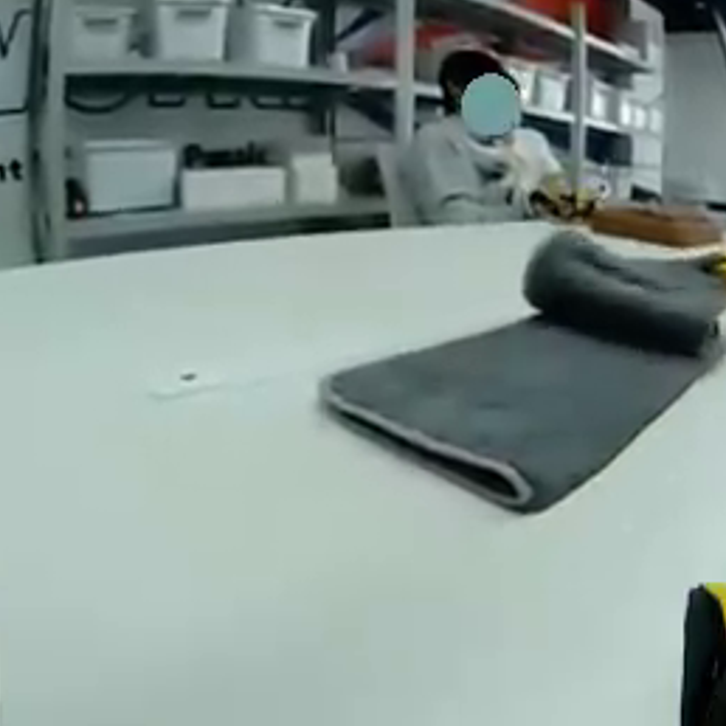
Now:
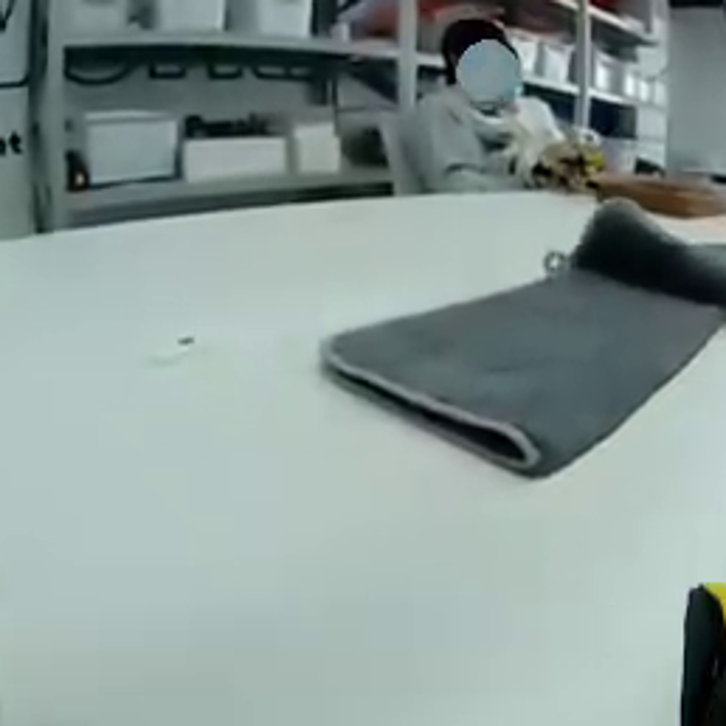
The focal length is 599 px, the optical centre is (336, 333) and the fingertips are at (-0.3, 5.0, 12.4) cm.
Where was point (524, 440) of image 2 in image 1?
[517, 477]
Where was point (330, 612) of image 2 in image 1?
[330, 642]
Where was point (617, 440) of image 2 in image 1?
[607, 476]
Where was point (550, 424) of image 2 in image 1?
[542, 461]
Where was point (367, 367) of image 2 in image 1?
[365, 405]
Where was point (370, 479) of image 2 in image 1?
[367, 515]
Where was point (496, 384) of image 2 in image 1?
[489, 420]
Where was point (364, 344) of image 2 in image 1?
[362, 382]
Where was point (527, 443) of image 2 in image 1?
[520, 480]
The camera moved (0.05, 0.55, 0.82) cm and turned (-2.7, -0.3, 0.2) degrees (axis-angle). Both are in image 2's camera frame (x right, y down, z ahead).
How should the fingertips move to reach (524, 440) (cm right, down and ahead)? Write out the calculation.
Match in image 1: (517, 477)
Lens distortion: small
Corrected for the turn = (517, 477) rotated by (2.7, 0.3, -0.2) degrees = (519, 447)
Shift in y = 447 - 440 = 7 px, too small to triangulate
Depth by eye ≈ 24.5 cm
Right of the camera ≈ 8.1 cm
Down from the camera ≈ 4.6 cm
Offset = (right, down, depth) - fingertips = (8.1, 4.6, 24.5) - (-0.3, 5.0, 12.4) = (8.4, -0.4, 12.1) cm
Between the fingers? no
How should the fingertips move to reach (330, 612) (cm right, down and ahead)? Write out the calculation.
Match in image 1: (330, 642)
Lens distortion: too large to triangulate
Depth by eye ≈ 16.9 cm
Right of the camera ≈ -0.2 cm
Down from the camera ≈ 8.5 cm
Offset = (right, down, depth) - fingertips = (-0.2, 8.5, 16.9) - (-0.3, 5.0, 12.4) = (0.1, 3.5, 4.5) cm
Between the fingers? no
